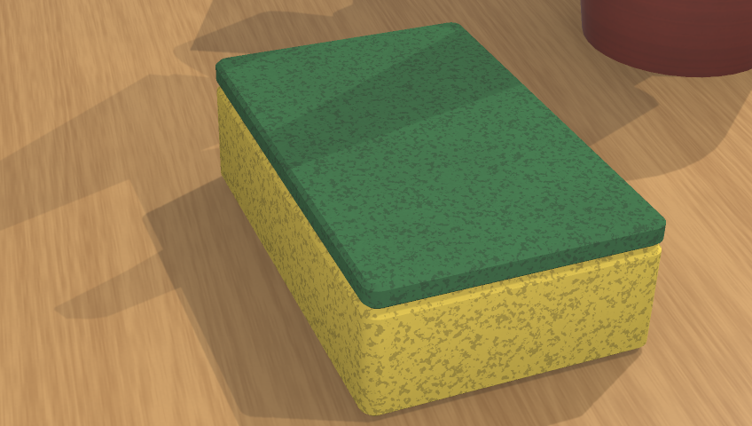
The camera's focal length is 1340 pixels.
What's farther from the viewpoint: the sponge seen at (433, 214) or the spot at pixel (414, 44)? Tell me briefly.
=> Probably the spot at pixel (414, 44).
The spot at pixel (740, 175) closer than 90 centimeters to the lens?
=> yes
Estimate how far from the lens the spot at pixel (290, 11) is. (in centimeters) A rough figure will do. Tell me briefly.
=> Looks like 45 centimeters.
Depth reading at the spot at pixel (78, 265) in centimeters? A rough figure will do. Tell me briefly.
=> 33 centimeters from the camera.
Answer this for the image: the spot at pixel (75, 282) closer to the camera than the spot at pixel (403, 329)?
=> no
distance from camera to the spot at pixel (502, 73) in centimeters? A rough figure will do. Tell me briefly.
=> About 34 centimeters from the camera.
